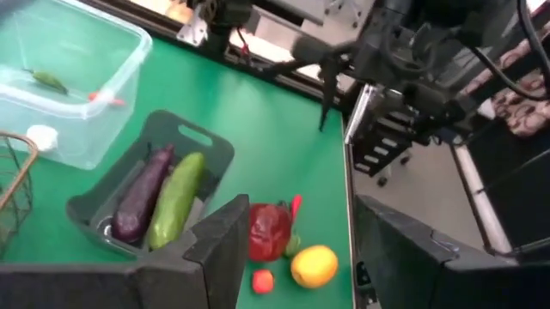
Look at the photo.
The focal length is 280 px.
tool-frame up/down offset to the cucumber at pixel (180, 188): 12.0 centimeters down
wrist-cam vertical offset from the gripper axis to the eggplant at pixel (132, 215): 13.3 centimeters down
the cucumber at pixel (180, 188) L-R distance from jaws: 14.7 centimeters left
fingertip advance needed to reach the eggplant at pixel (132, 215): 20.7 centimeters
